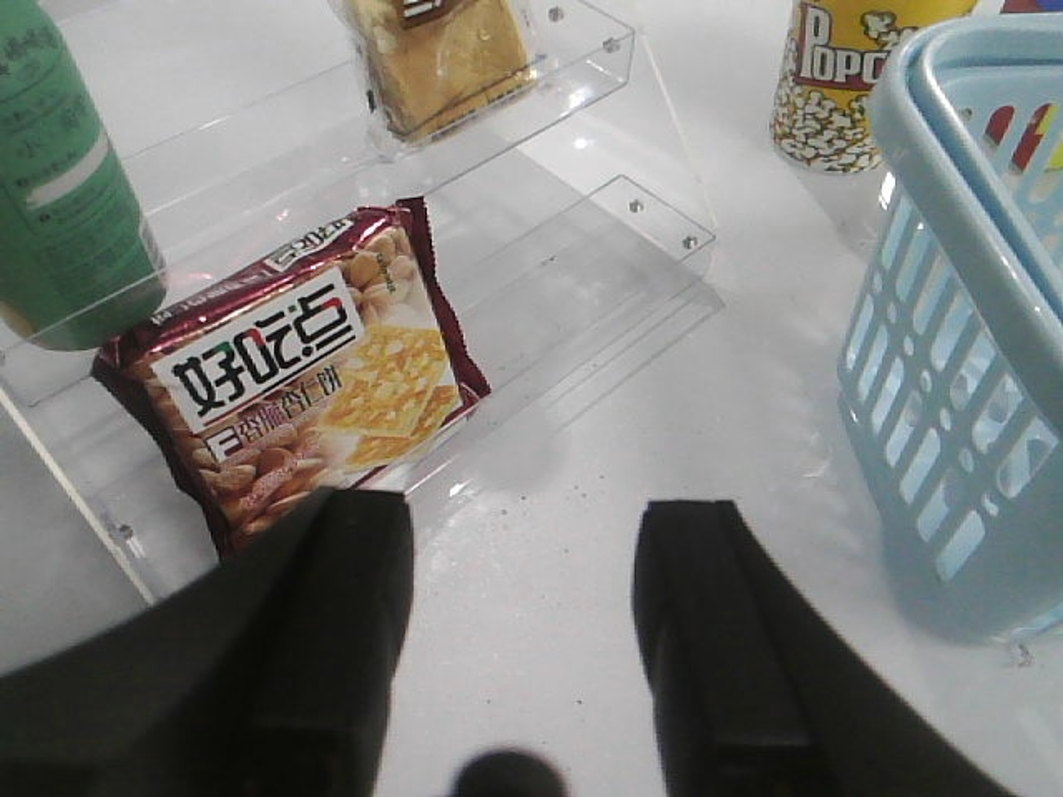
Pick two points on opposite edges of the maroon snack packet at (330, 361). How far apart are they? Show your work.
True size ~ 13.5 cm
Edge pixels: (161, 448), (446, 302)
Size in pixels = sqrt((446 - 161)**2 + (448 - 302)**2) = 320 px
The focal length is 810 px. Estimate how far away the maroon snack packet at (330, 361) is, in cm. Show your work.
Distance from the camera = focal length * true size / size in pixels = 810 * 13.5 / 320 = 34.2 cm
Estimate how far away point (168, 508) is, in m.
0.397
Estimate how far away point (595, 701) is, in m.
0.345
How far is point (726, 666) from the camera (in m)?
0.080
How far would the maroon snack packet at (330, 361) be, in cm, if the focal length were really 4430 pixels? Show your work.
Distance from the camera = focal length * true size / size in pixels = 4430 * 13.5 / 320 = 186.9 cm
